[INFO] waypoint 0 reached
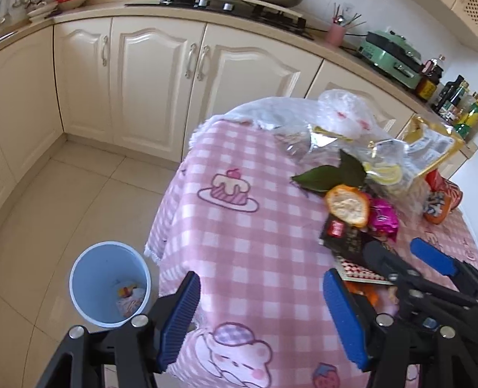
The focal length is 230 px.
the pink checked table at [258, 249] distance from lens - 7 inches
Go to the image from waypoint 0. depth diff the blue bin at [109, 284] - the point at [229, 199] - 19 inches
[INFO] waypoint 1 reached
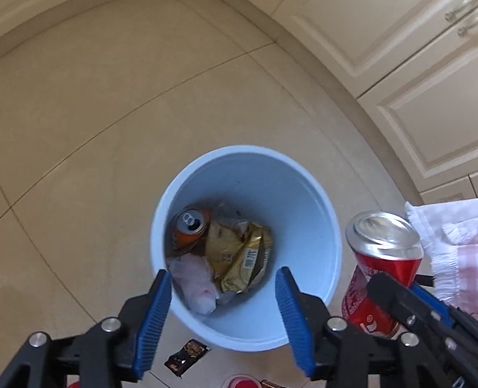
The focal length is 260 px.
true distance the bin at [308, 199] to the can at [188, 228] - 8 inches
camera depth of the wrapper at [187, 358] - 17 inches
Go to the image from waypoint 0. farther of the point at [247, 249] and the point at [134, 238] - The point at [134, 238]
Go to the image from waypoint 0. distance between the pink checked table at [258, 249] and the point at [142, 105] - 37 inches
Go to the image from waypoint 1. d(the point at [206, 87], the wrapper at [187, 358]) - 25 inches
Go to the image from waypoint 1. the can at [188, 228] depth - 16 inches
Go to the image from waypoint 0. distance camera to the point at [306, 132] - 13 inches
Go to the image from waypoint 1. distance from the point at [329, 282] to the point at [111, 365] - 12 inches
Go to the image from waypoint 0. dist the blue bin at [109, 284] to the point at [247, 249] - 30 inches
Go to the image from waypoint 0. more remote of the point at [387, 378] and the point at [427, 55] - The point at [427, 55]
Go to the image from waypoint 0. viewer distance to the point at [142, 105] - 35 inches
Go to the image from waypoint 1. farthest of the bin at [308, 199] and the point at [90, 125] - The point at [90, 125]
